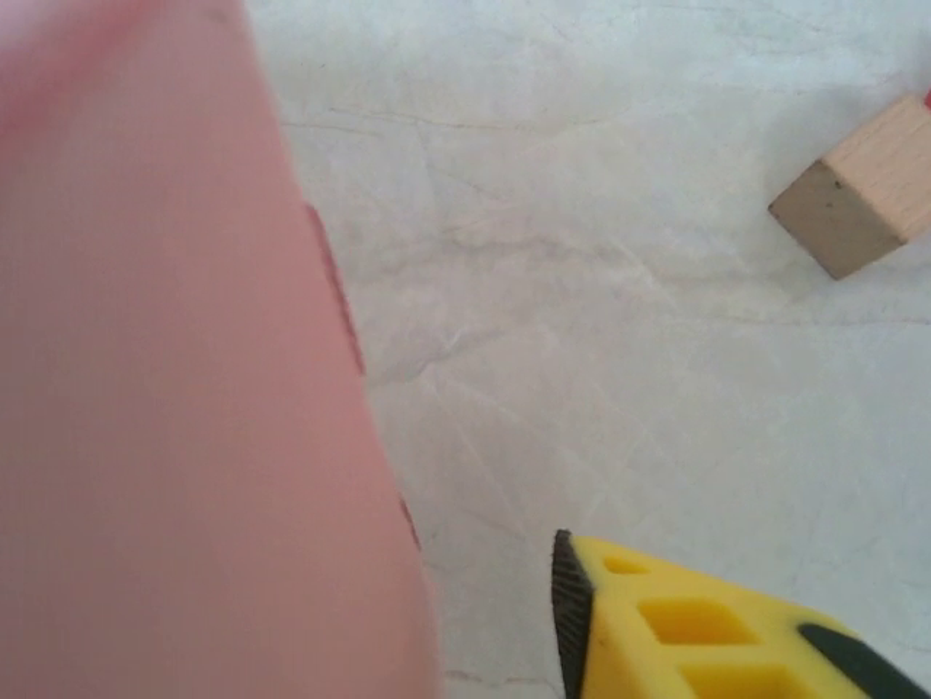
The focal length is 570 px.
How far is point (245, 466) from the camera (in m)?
0.146
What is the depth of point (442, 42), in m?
0.190
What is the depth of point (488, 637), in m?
0.154
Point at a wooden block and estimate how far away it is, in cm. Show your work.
Position in the image: (858, 204)
Edge pixels: (838, 146), (910, 239)
Size in pixels = √((910 − 838)² + (239 − 146)²) = 118 px
True size ≈ 2.9 cm
Depth = focal length × true size / size in pixels = 570 × 2.9 / 118 = 14.0 cm
